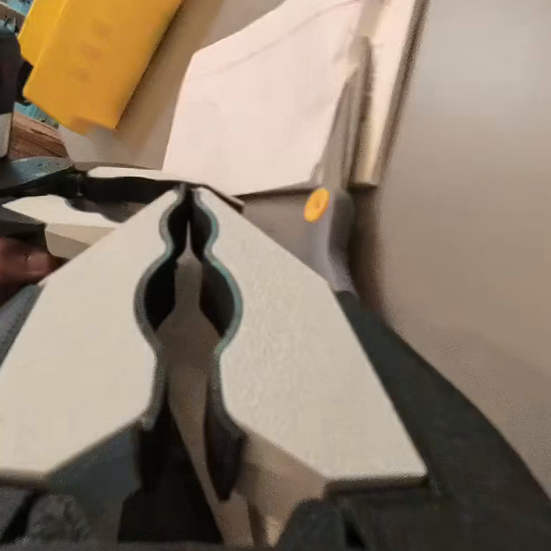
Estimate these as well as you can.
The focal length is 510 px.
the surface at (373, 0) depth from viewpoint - 27 cm
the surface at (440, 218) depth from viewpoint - 21 cm
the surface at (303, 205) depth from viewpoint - 27 cm
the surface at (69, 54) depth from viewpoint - 44 cm
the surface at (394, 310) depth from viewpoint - 22 cm
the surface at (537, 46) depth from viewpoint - 20 cm
